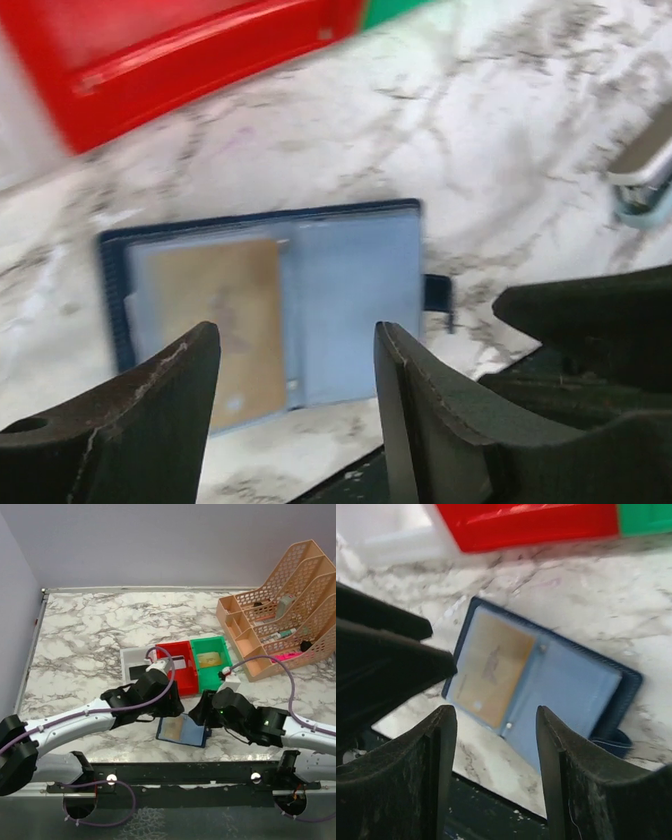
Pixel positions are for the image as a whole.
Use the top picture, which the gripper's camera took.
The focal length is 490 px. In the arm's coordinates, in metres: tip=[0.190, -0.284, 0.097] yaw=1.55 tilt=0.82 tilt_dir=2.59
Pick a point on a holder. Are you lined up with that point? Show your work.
Holder: pixel (353, 299)
Where the gripper would land if lowered vertically: (222, 285)
Error right in the picture ≈ 0.066 m
Error up in the picture ≈ -0.015 m
Picture right, in the arm's axes = (cos(yaw), sin(yaw)) = (cos(1.55), sin(1.55)) = (0.021, 1.000)
Picture up, in the arm's axes = (-sin(yaw), cos(yaw)) = (-1.000, 0.021)
Move = error right × picture right + error up × picture up = 0.066 × (0.021, 1.000) + (-0.015) × (-1.000, 0.021) = (0.016, 0.066) m
New position = tip + move = (0.190, -0.284) + (0.016, 0.066) = (0.206, -0.218) m
Length of the move = √(0.016² + 0.066²) = 0.068 m
Lined up (within 0.02 m)? 0.068 ≥ 0.02, so no
